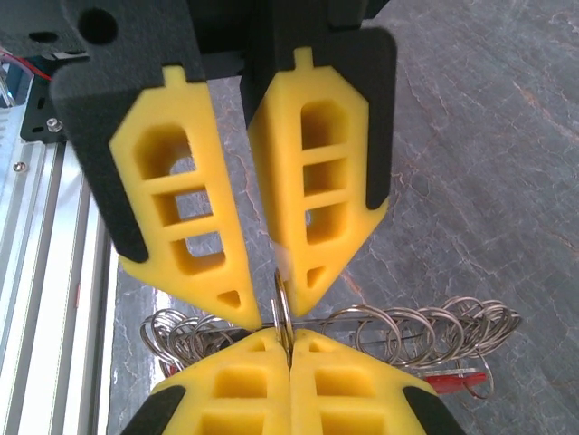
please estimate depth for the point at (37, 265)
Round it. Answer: approximately 11 in
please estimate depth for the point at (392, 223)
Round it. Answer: approximately 11 in
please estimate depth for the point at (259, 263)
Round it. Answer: approximately 11 in
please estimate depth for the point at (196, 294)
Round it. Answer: approximately 3 in
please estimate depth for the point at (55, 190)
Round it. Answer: approximately 12 in
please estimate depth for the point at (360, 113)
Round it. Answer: approximately 3 in
